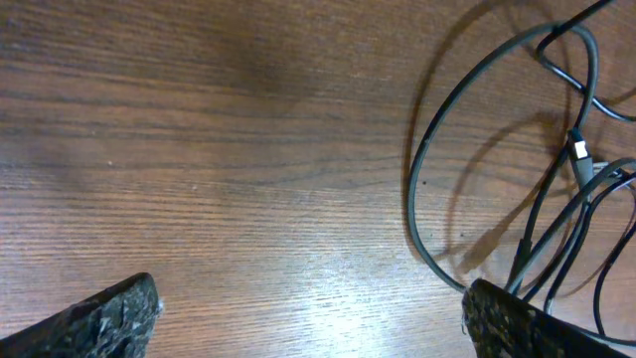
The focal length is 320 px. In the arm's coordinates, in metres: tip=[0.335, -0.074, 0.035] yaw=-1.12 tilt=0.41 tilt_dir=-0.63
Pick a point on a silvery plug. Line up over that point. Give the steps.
Silvery plug: at (578, 152)
Spot straight below the gripper: (275, 230)
Error right in the picture ≈ 0.185 m
Error up in the picture ≈ 0.025 m
Picture right, in the arm's axes = (cos(yaw), sin(yaw)) = (cos(-1.12), sin(-1.12)) = (0.436, -0.900)
Picture up, in the arm's axes = (-sin(yaw), cos(yaw)) = (0.900, 0.436)
Move = error right × picture right + error up × picture up = 0.185 × (0.436, -0.900) + 0.025 × (0.900, 0.436) = (0.103, -0.156) m
Target = tip + move = (0.335, -0.074) + (0.103, -0.156) = (0.438, -0.230) m
Distance to move = √(0.103² + (-0.156)²) = 0.187 m
Lined up before the move (within 0.02 m)? 0.187 ≥ 0.02, so no
